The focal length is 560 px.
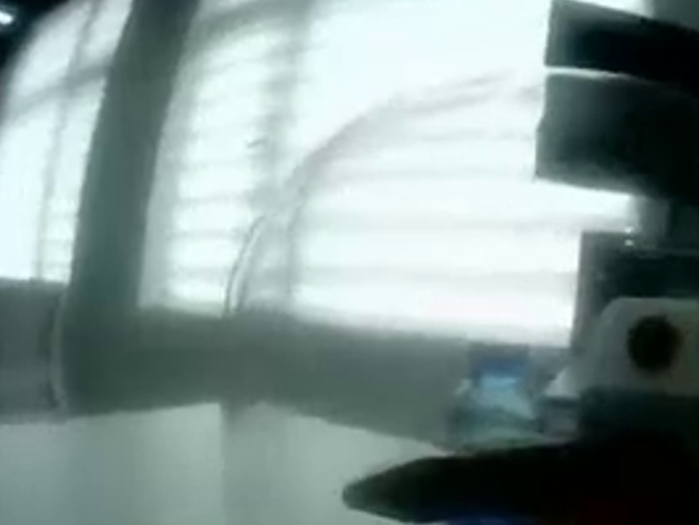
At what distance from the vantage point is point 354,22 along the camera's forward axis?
5.461 ft

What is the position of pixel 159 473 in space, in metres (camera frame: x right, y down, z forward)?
(-0.275, 0.264, 0.692)

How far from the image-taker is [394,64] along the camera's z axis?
5.085 ft

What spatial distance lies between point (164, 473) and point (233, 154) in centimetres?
131.6

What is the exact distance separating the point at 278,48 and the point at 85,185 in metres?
1.166

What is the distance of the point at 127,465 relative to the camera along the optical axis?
71.0 cm

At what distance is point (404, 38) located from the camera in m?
1.547

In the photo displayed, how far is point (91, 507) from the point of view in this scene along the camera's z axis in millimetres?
535

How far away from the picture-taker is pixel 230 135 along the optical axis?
6.143 ft

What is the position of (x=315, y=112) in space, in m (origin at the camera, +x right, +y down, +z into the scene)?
(-0.124, -0.452, 1.678)

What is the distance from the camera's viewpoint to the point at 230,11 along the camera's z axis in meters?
2.032

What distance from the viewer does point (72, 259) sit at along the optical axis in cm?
234.7

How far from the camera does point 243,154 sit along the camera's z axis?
5.966ft

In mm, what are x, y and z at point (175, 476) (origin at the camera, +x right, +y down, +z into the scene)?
(-251, 266, 690)
